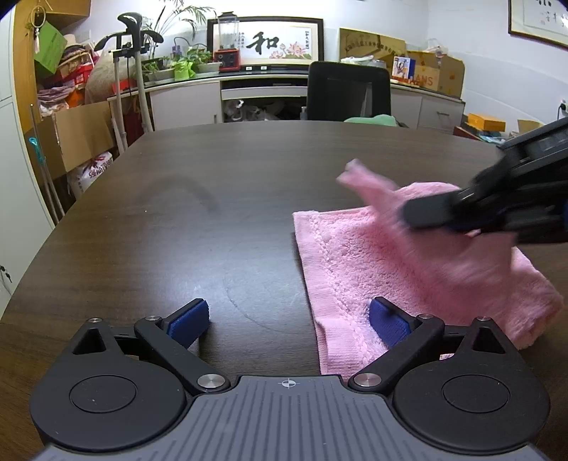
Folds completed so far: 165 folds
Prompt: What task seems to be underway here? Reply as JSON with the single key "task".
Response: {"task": "handling or folding a pink cloth on a table"}

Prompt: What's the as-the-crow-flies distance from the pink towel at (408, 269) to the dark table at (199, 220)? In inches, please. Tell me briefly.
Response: Approximately 7.5 inches.

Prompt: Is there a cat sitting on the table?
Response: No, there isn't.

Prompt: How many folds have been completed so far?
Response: So far, 165 folds have been completed.

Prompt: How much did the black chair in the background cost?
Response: The photo can't show what the chair cost, so I can't tell.

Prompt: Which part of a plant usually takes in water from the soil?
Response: The roots usually take in water from the soil.

